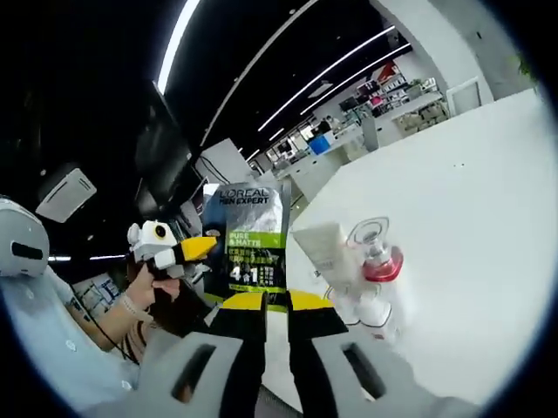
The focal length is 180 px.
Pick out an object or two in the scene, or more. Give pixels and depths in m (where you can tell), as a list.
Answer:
- red collar [376,261]: 0.138 m
- white table [471,192]

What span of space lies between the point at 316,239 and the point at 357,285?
0.06m

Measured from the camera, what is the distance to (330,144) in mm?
2794

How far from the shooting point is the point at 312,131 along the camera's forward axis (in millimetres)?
5146

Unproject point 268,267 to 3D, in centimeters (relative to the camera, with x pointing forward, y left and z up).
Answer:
(19.7, 1.0, -6.6)

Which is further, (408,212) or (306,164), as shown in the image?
(306,164)

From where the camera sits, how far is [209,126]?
367.0cm

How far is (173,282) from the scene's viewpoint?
24.4cm

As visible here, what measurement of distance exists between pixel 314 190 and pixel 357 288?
2997 mm

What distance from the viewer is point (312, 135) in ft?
16.94

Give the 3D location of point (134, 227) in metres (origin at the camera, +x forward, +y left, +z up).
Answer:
(0.243, 0.245, -0.034)

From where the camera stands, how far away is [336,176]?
1.04 metres

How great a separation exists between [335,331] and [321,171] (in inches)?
111.96

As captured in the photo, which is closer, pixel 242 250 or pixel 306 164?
pixel 242 250

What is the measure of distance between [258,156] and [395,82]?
4710 mm

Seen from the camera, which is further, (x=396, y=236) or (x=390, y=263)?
(x=396, y=236)

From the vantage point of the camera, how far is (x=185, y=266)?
23.0cm

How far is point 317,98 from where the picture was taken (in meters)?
4.87
